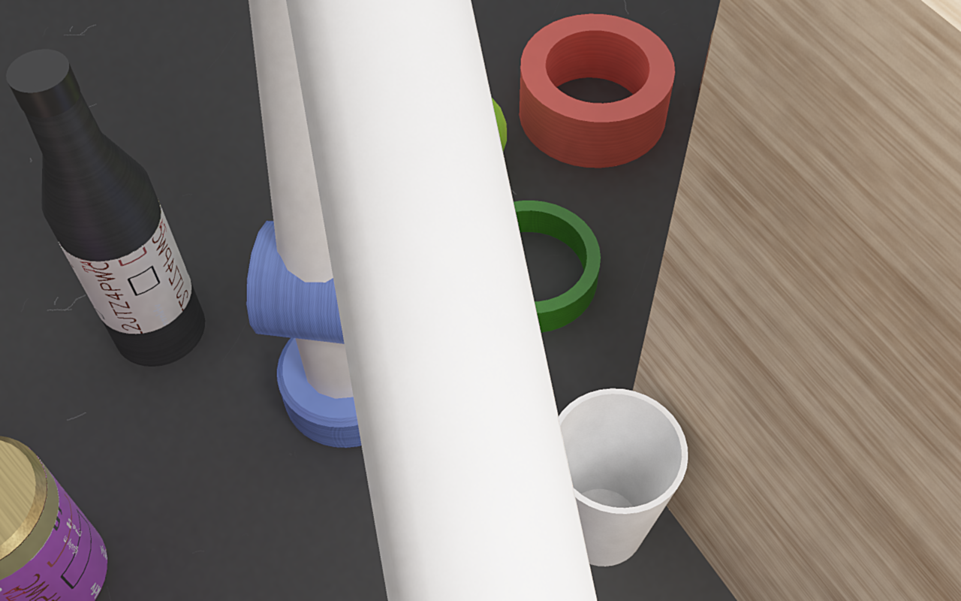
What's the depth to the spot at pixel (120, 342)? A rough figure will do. I'd estimate 673 mm.
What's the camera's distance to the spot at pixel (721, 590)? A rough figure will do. Roughly 605 mm.
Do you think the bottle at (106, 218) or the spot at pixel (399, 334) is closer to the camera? That's the spot at pixel (399, 334).
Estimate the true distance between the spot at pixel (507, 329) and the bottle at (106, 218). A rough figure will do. The distance is about 393 mm.
